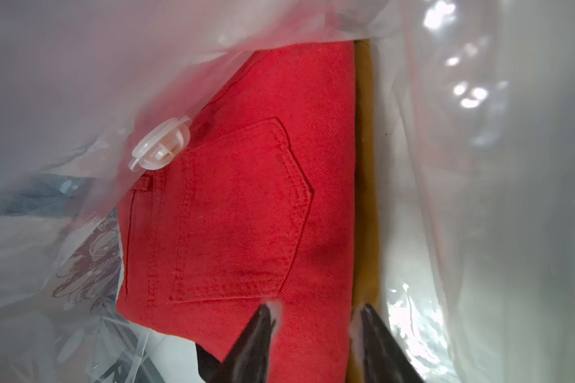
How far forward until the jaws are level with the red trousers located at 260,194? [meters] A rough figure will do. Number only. 0.07
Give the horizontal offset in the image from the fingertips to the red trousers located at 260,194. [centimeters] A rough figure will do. left 4
